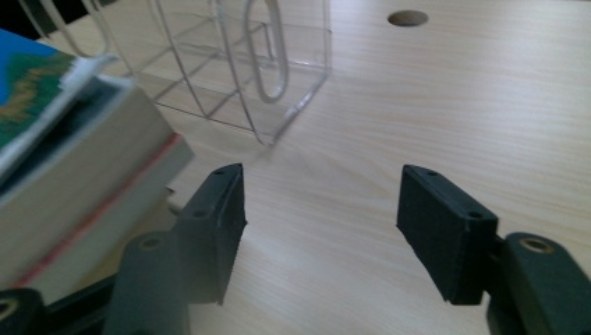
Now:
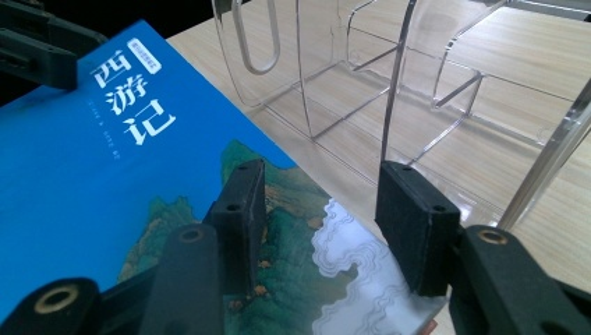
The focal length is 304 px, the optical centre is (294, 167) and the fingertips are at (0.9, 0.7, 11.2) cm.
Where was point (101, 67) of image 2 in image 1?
out of view
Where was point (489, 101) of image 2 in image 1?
[289, 48]
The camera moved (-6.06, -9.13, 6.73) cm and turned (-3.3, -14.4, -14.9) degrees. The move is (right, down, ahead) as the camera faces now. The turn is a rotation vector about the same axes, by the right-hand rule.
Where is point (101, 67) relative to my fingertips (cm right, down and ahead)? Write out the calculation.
Match in image 1: out of view, so can't triangulate
Depth ≈ 19.1 cm
Right of the camera ≈ -12.3 cm
Down from the camera ≈ -6.3 cm
Offset = (right, down, depth) − fingertips = (-12.3, -6.3, 19.1) − (0.9, 0.7, 11.2) = (-13.2, -7.0, 7.9) cm
Between the fingers? no
